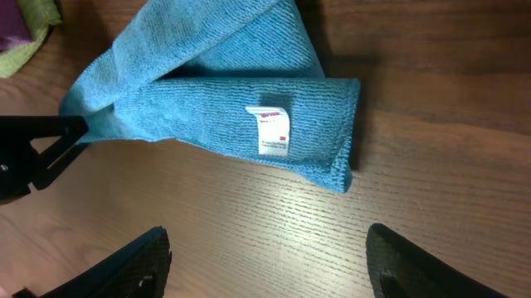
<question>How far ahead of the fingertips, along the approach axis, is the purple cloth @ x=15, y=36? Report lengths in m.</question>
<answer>0.229 m.</answer>
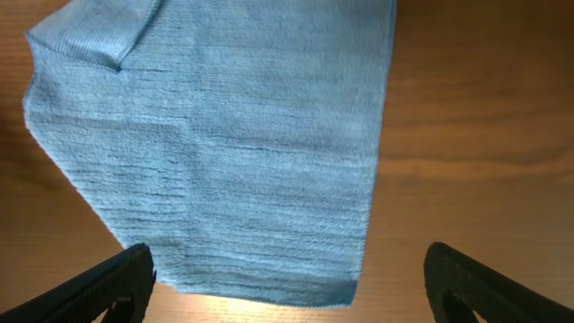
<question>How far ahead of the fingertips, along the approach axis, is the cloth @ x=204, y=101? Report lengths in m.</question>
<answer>0.167 m.</answer>
